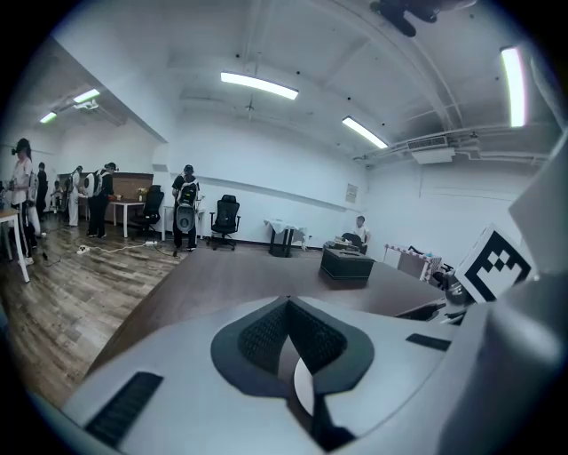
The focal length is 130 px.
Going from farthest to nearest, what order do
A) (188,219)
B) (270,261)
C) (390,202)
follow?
1. (390,202)
2. (188,219)
3. (270,261)

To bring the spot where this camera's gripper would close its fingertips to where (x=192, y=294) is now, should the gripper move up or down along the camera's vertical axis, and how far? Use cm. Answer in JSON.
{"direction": "down", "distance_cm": 12.2}

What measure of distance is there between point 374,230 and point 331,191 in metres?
1.891

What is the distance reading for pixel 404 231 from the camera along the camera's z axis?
2.979 meters

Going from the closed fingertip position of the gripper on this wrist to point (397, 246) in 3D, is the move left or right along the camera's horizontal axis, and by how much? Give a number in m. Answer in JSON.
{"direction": "right", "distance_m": 2.420}

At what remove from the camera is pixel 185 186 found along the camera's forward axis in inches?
76.52

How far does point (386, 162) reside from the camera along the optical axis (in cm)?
348.3

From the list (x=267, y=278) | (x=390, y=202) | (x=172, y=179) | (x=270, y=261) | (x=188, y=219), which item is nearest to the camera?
(x=267, y=278)

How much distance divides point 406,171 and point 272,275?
463.9cm

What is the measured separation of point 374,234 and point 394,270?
3731 millimetres

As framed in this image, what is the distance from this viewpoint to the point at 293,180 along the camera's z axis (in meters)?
3.489

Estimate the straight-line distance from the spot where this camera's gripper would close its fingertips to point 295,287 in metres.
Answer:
0.368

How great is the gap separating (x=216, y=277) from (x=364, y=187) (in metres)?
5.059

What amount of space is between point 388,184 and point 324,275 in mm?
4471

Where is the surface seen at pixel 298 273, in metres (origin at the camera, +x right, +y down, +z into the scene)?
(0.053, 0.193, 0.563)

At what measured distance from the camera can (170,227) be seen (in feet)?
9.127

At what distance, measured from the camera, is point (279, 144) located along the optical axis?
10.398ft

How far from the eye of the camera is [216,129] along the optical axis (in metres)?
2.646

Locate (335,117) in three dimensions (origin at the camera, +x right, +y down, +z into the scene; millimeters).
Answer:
(1148, -2624, 2547)

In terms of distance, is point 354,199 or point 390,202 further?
point 354,199

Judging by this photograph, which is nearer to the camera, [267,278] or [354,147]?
[267,278]

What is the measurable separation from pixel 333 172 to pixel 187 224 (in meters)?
3.920

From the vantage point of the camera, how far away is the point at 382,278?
60.9 centimetres

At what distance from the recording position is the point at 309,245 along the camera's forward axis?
404.9 cm

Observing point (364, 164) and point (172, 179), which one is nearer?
point (172, 179)

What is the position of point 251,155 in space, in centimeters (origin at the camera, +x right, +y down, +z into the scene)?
(-86.3, -182.9, 304.3)

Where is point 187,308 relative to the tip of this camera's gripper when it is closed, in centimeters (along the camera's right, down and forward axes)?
(-23.8, 13.3, 13.4)
